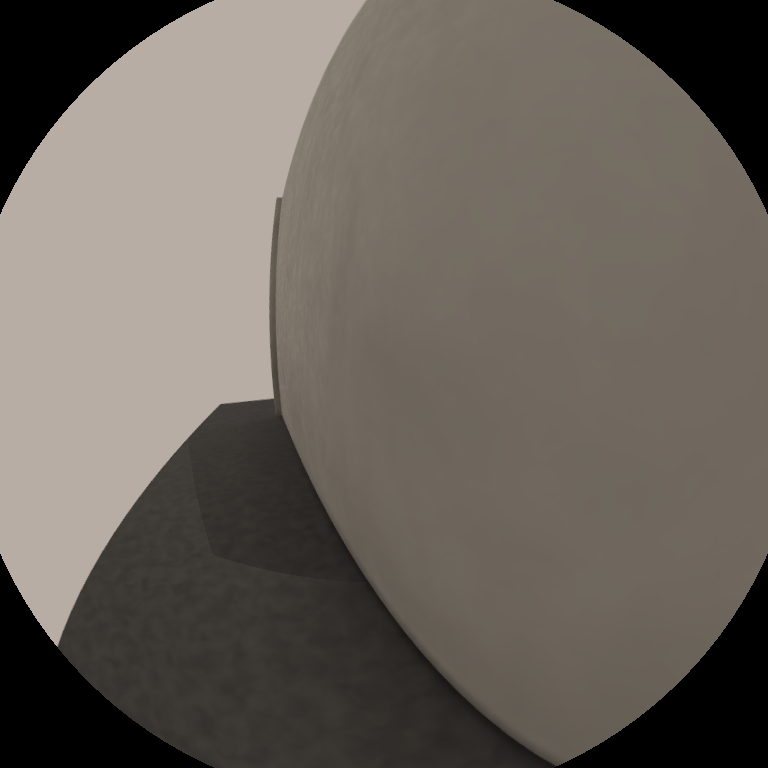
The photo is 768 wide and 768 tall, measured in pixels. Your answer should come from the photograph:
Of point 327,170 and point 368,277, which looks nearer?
point 368,277

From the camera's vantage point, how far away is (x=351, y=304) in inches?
14.35

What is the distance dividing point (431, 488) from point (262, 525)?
27.29 inches

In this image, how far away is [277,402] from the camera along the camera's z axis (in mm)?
2205

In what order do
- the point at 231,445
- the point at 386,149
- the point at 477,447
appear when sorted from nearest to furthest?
the point at 477,447 < the point at 386,149 < the point at 231,445

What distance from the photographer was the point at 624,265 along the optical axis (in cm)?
6.8

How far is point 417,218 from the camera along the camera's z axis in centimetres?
20.0

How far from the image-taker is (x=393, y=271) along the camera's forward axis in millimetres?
249

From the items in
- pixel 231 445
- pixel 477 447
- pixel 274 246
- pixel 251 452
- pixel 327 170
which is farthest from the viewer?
pixel 274 246

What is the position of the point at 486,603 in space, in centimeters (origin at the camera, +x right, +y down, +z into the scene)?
(9.1, 19.6, 15.2)

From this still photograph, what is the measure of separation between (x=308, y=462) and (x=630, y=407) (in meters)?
1.023

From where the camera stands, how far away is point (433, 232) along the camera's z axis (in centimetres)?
18.4

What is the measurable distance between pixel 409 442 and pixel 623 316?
0.710ft

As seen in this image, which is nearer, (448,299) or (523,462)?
(523,462)

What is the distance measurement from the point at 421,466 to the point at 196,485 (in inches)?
43.54

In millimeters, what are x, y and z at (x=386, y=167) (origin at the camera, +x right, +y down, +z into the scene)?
(3, -267, 232)

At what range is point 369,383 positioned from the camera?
0.330m

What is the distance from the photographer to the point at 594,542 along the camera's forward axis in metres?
0.084

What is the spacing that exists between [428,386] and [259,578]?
0.610 metres

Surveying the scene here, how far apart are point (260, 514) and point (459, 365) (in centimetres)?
83.9

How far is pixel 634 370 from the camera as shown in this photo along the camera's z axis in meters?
0.073

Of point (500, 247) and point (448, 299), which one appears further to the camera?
point (448, 299)

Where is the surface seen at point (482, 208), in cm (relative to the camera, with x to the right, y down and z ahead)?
(6.8, -12.0, 13.5)
